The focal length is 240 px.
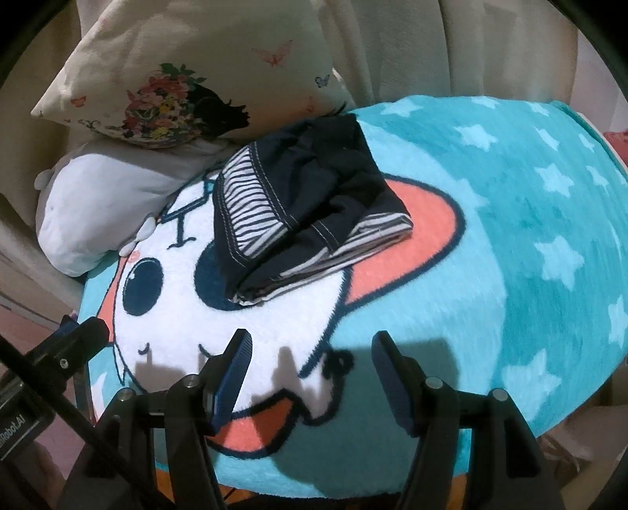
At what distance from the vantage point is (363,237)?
17.1cm

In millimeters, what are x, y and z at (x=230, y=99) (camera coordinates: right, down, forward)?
(-88, -187, 206)

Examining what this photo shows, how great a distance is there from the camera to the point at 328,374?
15.7 cm

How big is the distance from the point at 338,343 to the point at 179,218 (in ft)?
0.881

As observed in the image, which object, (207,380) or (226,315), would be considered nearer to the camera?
(207,380)

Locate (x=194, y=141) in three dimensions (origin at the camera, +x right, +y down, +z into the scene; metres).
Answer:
(-0.163, -0.180, 0.274)

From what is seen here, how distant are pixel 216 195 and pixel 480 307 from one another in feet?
0.773

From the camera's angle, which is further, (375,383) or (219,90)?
(219,90)

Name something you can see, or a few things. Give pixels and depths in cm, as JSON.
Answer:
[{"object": "blanket", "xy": [510, 243], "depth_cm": 14.9}]

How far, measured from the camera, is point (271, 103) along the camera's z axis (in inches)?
9.21

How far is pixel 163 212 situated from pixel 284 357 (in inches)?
11.80

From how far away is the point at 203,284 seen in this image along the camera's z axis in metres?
0.229

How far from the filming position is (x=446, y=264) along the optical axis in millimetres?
163

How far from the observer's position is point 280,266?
0.171m

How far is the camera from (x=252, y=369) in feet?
0.572

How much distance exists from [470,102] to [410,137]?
152 millimetres

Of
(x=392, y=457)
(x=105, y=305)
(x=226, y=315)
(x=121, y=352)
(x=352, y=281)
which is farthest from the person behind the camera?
(x=105, y=305)

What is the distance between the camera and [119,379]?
0.217 m
